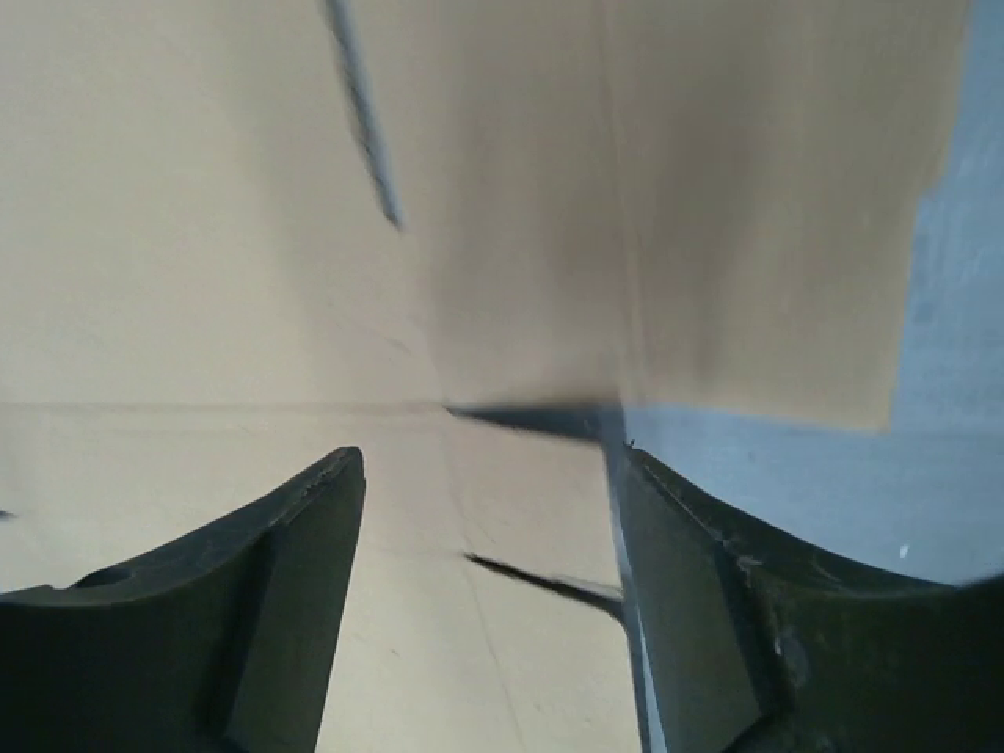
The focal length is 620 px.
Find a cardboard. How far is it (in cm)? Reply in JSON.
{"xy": [661, 195], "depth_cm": 14.9}
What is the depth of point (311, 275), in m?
0.19
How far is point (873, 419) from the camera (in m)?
0.16
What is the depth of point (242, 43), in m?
0.16
